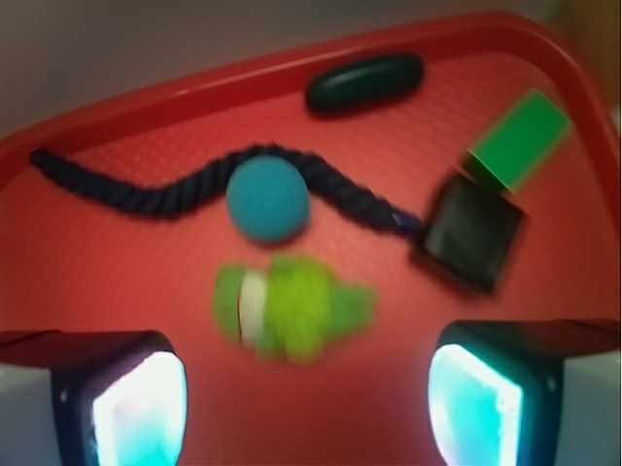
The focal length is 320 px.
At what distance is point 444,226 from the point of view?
154 mm

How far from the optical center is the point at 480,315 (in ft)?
0.542

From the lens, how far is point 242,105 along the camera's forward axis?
0.197m

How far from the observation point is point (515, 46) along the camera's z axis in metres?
0.188

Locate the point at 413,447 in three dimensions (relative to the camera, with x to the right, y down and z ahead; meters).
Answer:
(0.060, 0.107, 0.157)

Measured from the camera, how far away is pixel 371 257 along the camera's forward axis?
0.174 meters

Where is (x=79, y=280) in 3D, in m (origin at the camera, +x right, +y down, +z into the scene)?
(-0.128, 0.025, 0.183)

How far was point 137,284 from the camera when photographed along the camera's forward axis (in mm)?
180

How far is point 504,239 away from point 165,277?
179 mm

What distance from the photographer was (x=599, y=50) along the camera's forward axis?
162 millimetres

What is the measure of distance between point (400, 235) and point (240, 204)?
0.287 ft

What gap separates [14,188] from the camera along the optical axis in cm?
19.7

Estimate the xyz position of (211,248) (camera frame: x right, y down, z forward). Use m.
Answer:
(-0.047, 0.006, 0.181)

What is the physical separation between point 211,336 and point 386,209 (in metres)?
0.115

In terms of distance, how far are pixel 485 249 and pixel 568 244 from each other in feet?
0.211

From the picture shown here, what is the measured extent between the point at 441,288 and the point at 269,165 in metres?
0.111

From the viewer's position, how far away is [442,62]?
19.5 centimetres

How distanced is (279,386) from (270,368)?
0.41 inches
